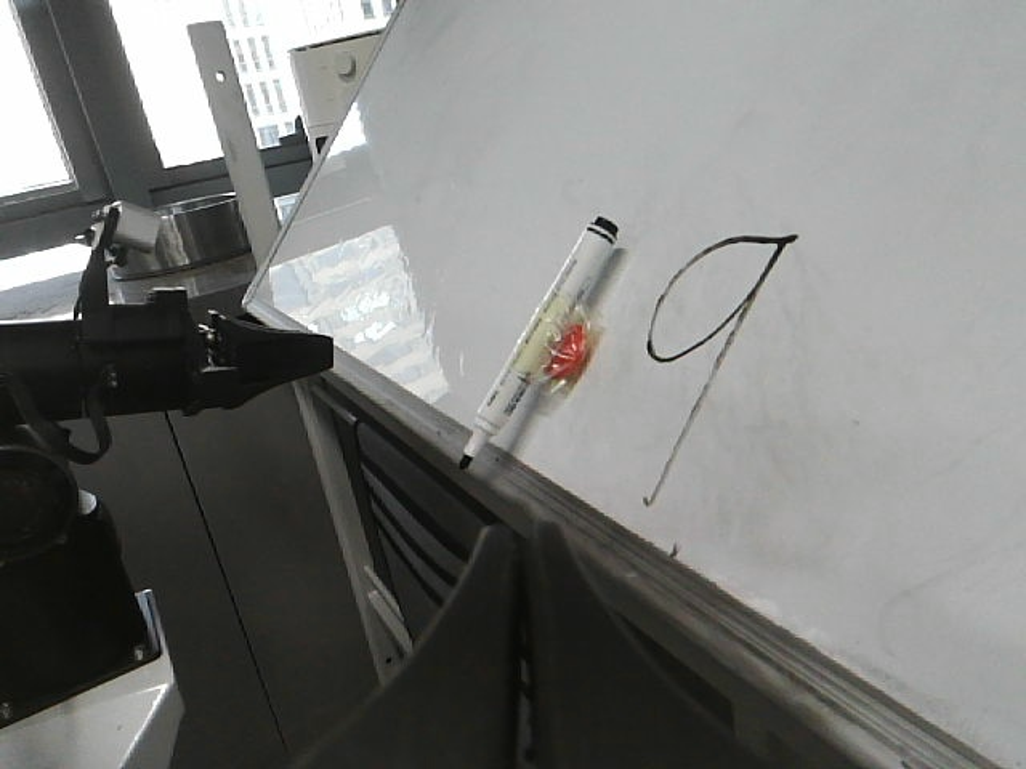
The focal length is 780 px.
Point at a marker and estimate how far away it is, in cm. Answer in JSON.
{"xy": [585, 263], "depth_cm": 39.3}
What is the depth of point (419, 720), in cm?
6.7
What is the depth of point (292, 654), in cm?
113.4
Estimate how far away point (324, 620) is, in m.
1.136
